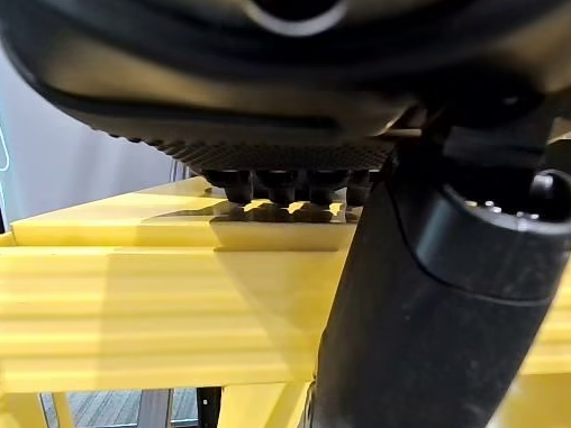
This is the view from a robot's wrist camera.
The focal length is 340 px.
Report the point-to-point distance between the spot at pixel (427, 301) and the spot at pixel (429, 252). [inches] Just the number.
0.4
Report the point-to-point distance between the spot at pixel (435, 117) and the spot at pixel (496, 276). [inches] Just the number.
1.2
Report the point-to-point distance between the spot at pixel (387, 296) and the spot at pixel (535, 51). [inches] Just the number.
1.8
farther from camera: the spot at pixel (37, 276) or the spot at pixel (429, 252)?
spot at pixel (37, 276)
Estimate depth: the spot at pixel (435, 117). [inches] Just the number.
2.4
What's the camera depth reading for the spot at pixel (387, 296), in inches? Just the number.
2.5
